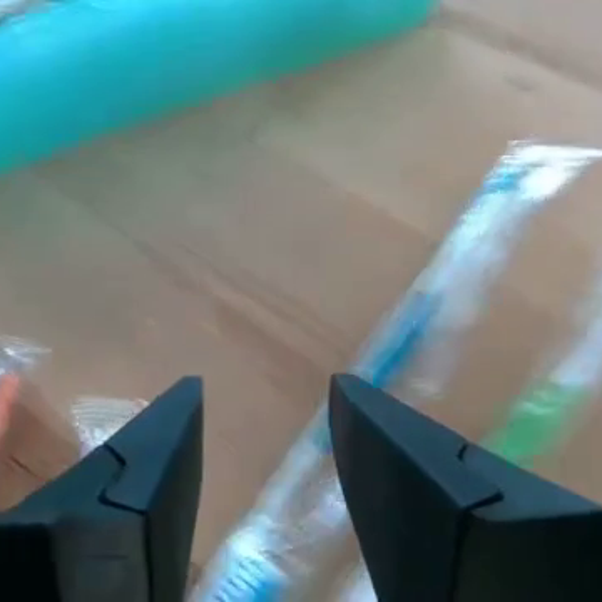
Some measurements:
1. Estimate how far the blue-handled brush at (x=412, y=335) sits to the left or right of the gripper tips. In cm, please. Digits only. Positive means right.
+5.2
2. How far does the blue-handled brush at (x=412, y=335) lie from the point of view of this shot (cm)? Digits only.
18.1
